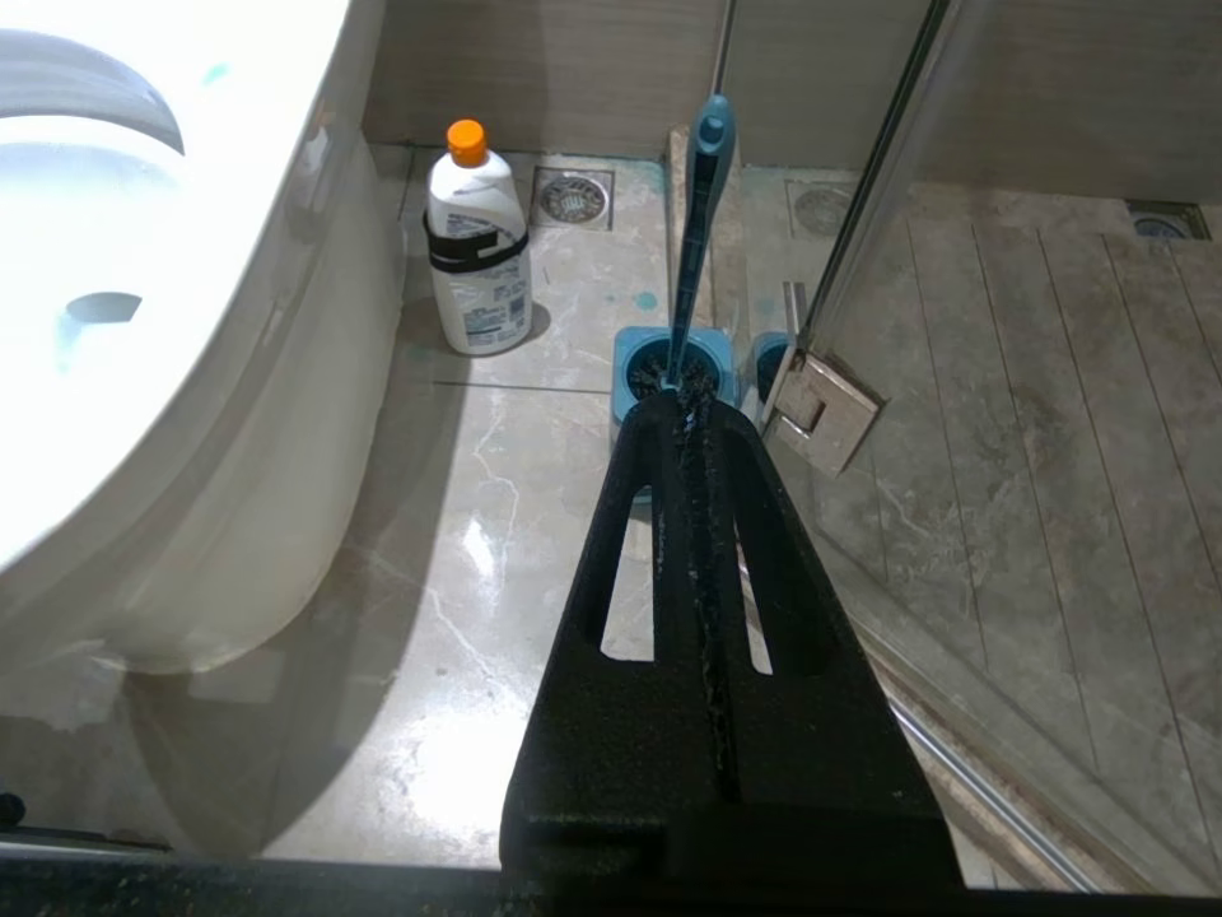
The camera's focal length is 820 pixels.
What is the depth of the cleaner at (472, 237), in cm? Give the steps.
Physical size ≈ 8.6 cm
Edges: (428, 243), (525, 230)
Apparent size = √((525 − 428)² + (243 − 230)²) = 98 px
Depth = focal length × physical size ÷ apparent size = 820 × 8.6 ÷ 98 = 72.0 cm
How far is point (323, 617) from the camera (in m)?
0.72
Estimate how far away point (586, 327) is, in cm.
86.8
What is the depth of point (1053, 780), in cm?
63.1
